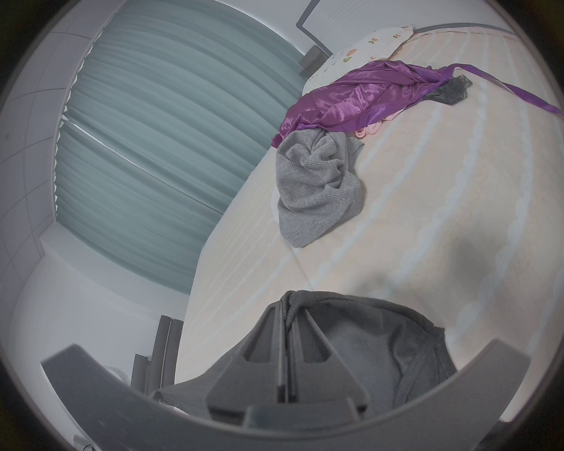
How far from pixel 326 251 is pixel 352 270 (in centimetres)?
5.3

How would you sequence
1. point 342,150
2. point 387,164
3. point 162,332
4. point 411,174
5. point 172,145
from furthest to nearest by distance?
point 162,332
point 172,145
point 342,150
point 387,164
point 411,174

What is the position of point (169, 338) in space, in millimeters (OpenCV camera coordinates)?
(-1478, 1492, 1438)

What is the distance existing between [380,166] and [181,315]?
2773 millimetres

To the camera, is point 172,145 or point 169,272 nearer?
point 172,145

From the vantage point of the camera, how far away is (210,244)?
1035mm

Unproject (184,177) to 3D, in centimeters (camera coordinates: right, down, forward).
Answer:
(-90.3, -45.0, 123.8)

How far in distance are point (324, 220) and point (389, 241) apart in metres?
0.090

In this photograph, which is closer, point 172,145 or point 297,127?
point 297,127

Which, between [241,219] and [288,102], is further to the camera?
[288,102]

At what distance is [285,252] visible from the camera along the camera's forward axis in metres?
0.296

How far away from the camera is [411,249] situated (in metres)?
0.126

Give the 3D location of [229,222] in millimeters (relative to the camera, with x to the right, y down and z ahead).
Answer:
(-285, -17, 816)

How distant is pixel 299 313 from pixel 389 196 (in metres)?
0.183

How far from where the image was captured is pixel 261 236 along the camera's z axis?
41.1 centimetres

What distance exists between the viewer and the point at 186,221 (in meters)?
1.483

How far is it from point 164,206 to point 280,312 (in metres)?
1.758

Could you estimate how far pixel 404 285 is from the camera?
4.62 inches

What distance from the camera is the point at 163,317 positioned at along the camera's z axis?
1.593 m

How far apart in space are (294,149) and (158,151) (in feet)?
4.835

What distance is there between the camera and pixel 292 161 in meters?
0.223

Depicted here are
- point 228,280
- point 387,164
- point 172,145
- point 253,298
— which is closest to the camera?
point 387,164

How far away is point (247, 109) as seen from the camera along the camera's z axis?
1070 mm
